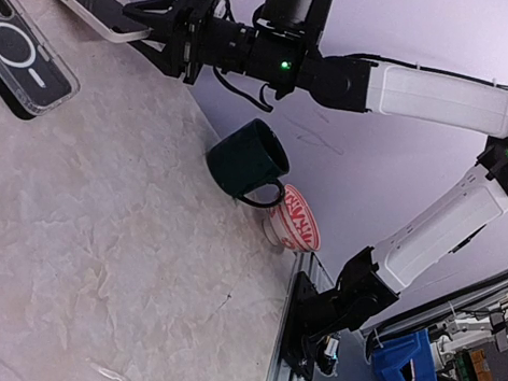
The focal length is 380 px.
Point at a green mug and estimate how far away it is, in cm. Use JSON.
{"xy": [249, 160], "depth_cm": 49.9}
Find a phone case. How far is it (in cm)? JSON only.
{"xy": [29, 74], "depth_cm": 26.2}
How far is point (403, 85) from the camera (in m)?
0.367
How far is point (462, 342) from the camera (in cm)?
123.5
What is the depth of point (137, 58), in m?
0.469
